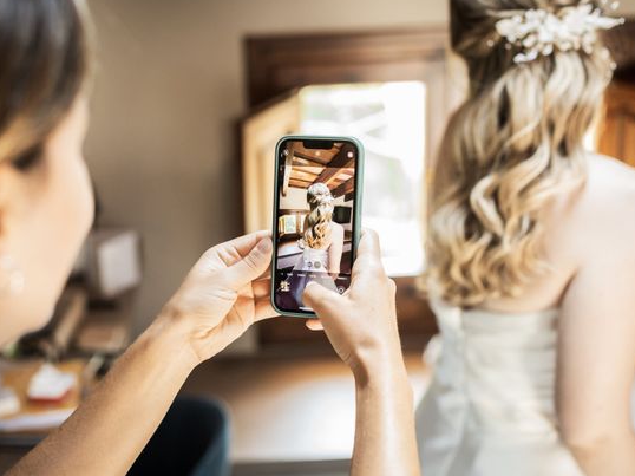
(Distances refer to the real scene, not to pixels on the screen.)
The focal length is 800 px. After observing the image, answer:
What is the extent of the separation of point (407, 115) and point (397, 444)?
6.96 ft

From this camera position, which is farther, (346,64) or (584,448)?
(346,64)

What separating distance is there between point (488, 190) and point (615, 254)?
23cm

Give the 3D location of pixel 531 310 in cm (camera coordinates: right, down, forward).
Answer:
(37, 12, 138)

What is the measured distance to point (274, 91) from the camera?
2.71 metres

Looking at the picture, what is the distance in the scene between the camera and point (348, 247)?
0.88m

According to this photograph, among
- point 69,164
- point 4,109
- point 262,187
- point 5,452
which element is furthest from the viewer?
point 262,187

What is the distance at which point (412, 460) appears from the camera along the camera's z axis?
0.71 meters

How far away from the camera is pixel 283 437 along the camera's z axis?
7.71ft

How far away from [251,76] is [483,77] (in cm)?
143

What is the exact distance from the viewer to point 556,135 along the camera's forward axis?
1.29m

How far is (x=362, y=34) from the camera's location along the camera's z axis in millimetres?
2645

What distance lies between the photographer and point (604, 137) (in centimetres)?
263

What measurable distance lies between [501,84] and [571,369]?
47 centimetres

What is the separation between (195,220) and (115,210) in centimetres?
28

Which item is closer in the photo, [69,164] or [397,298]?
[69,164]

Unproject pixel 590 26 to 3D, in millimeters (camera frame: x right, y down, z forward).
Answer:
(438, -338, 1292)

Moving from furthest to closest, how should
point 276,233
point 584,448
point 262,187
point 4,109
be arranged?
1. point 262,187
2. point 584,448
3. point 276,233
4. point 4,109

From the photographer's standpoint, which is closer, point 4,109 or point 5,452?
point 4,109

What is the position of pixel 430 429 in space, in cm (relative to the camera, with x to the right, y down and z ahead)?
(23, 39, 162)

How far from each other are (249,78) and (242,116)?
15 cm

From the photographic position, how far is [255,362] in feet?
9.36

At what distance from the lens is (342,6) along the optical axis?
104 inches
